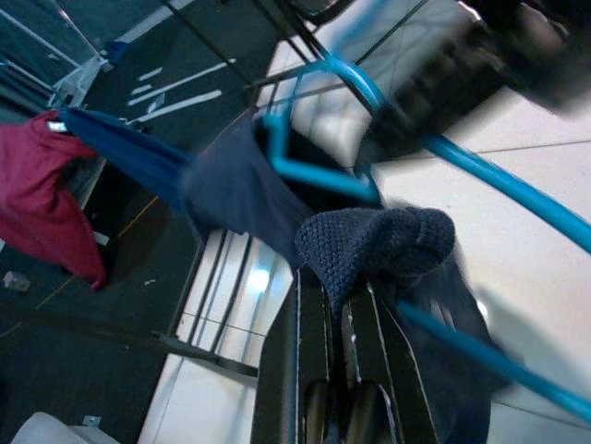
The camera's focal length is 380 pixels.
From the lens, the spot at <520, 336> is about 73cm away.
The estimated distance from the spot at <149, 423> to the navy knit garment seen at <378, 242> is 131cm.
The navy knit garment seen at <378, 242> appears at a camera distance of 9cm.
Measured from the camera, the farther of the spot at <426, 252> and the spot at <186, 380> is the spot at <186, 380>.
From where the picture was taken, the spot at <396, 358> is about 7cm away.
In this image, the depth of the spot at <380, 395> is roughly 6cm.
